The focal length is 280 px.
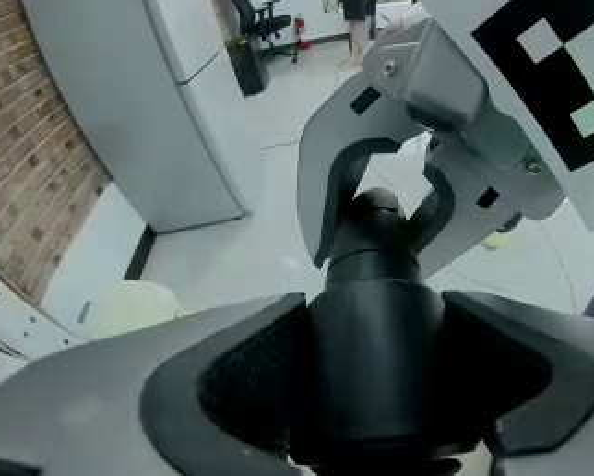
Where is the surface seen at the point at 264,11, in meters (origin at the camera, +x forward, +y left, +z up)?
(2.416, 0.485, 2.363)

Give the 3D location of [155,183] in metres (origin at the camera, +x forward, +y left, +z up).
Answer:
(1.215, 0.629, 0.213)

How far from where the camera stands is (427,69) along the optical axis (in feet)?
0.23

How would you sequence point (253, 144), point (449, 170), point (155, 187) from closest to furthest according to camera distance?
point (449, 170), point (155, 187), point (253, 144)

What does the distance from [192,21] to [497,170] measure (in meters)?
1.21

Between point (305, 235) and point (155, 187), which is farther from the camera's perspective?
point (155, 187)

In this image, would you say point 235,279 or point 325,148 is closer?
point 325,148

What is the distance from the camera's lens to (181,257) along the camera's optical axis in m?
1.34

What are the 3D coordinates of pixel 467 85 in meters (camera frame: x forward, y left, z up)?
(0.067, -0.053, 0.046)

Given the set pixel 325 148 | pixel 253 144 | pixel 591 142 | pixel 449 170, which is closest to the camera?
pixel 591 142

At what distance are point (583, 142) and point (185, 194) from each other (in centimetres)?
135.7

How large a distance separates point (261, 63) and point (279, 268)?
2.04 metres

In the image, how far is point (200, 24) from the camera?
916 mm

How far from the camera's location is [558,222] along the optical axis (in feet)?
2.74

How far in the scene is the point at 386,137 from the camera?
0.11 meters

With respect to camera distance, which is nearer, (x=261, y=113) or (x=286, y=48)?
(x=261, y=113)

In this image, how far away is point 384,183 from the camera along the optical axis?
1264mm

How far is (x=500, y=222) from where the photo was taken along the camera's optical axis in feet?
0.35

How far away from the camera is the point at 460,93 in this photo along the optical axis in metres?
0.07

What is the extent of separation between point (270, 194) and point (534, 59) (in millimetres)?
1416

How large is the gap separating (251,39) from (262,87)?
1.459 feet

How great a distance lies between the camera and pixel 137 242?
1.34 m

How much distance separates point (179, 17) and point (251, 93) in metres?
1.64
